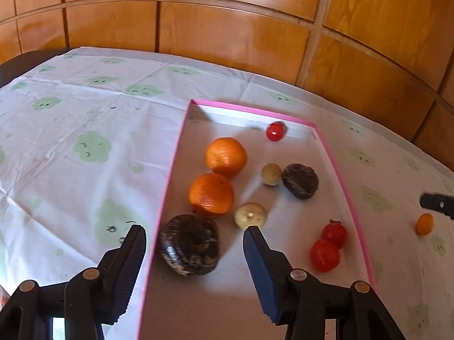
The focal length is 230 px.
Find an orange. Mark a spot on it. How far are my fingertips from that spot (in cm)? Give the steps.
Where the fingertips would meet: pixel (193, 228), depth ~ 13.1 cm
Orange: pixel (225, 155), depth ~ 21.3 cm
Forward = object depth - fingertip depth = 21.3 - 13.1 = 8.2 cm
Right of the fingertips ~ 3.0 cm
Down from the fingertips ~ -4.9 cm
Total distance = sqrt(forward**2 + right**2 + down**2) = sqrt(8.2**2 + 3.0**2 + (-4.9)**2) = 10.0 cm
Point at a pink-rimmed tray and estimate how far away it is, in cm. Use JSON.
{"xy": [204, 328], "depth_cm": 13.4}
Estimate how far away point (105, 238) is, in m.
0.179
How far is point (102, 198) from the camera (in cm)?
20.8
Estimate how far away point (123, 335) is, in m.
0.126
